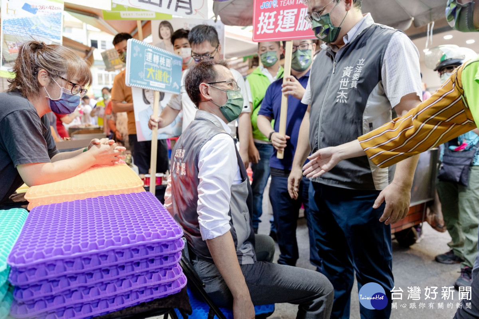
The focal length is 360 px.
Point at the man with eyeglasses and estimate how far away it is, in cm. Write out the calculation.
Position in the image: (287, 145)
Edges: (286, 263), (293, 41)
Size in the image = sqrt((293 - 286)^2 + (263 - 41)^2) = 222 px
Real size: about 129.4 cm
Depth = focal length * real size / size in the image = 360 * 129.4 / 222 = 209.8 cm
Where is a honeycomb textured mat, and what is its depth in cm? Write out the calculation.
Position in the image: (92, 227)
Edges: (14, 245), (169, 215)
Size in the image = sqrt((169 - 14)^2 + (245 - 215)^2) = 158 px
Real size: about 40.4 cm
Depth = focal length * real size / size in the image = 360 * 40.4 / 158 = 92.1 cm
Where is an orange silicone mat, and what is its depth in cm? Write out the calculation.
Position in the image: (87, 186)
Edges: (24, 197), (138, 176)
Size in the image = sqrt((138 - 24)^2 + (197 - 176)^2) = 116 px
Real size: about 39.1 cm
Depth = focal length * real size / size in the image = 360 * 39.1 / 116 = 121.3 cm
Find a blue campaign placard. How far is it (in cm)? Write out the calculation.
Position in the image: (152, 67)
Edges: (126, 53), (180, 83)
Size in the image = sqrt((180 - 126)^2 + (83 - 53)^2) = 62 px
Real size: about 36.0 cm
Depth = focal length * real size / size in the image = 360 * 36.0 / 62 = 209.0 cm
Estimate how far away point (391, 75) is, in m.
1.312
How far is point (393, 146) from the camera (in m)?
1.138
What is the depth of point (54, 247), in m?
0.817
